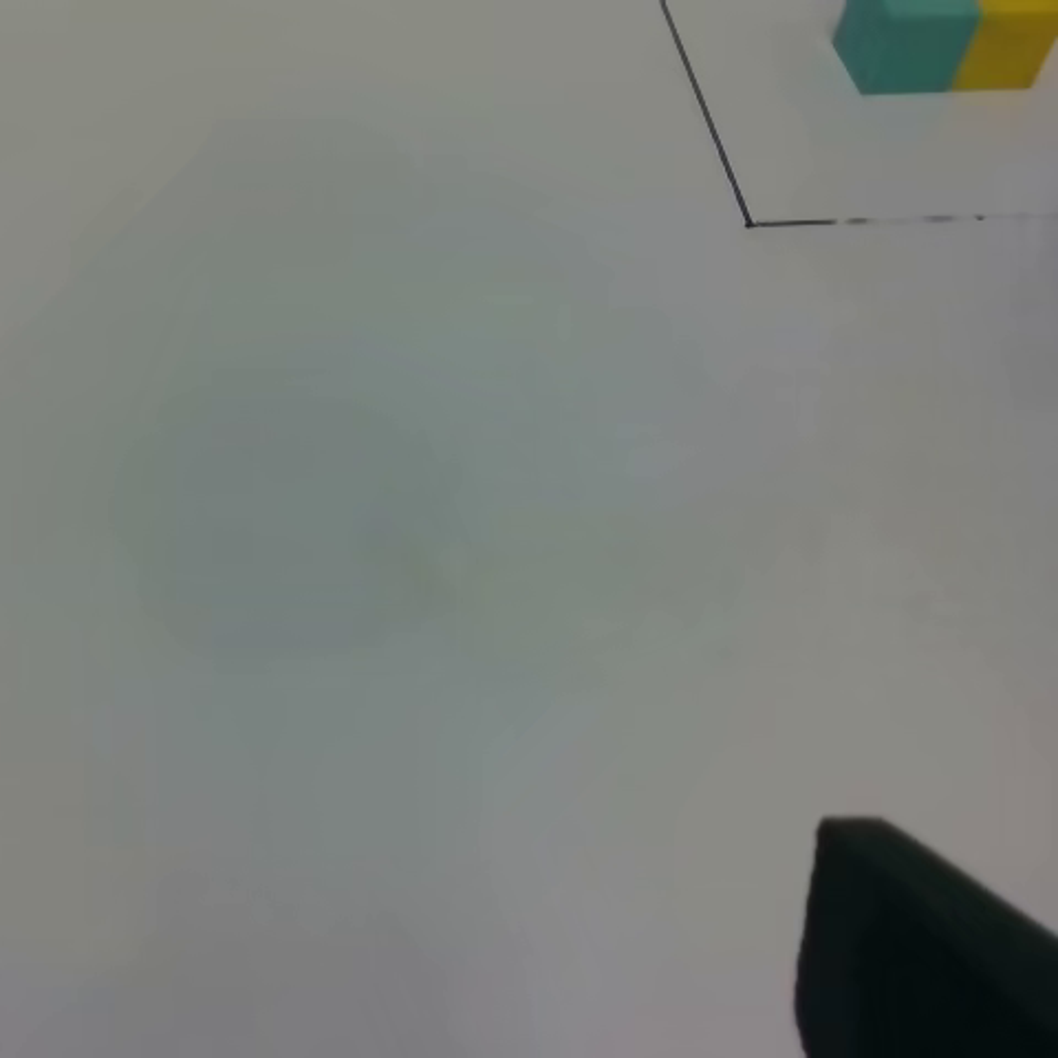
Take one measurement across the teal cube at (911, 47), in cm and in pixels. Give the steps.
Real size ≈ 5.4 cm
Edge pixels: (836, 47), (966, 47)
Apparent size = 966 - 836 = 130 px
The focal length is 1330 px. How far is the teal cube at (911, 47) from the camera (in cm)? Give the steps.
Depth = focal length * real size / apparent size = 1330 * 5.4 / 130 = 55.2 cm
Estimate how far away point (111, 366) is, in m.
0.471
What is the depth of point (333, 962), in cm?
34.8
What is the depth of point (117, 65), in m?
0.574
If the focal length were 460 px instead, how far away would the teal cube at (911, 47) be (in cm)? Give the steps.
Depth = focal length * real size / apparent size = 460 * 5.4 / 130 = 19.1 cm
